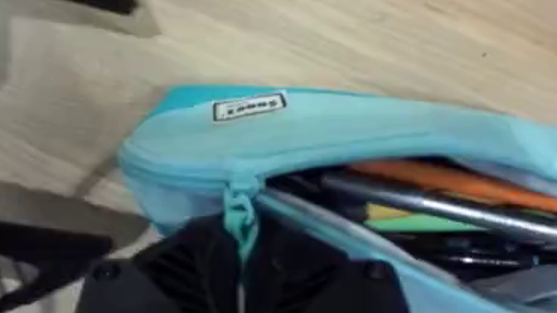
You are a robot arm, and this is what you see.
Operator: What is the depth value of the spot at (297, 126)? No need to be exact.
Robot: 21 centimetres
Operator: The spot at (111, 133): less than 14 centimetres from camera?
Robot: No
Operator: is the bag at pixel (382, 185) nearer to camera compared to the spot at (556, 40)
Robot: Yes
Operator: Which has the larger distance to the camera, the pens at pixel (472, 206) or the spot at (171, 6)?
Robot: The spot at (171, 6)
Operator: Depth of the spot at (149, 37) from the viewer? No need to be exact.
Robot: 29 centimetres
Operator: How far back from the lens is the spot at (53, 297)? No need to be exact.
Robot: 27 centimetres
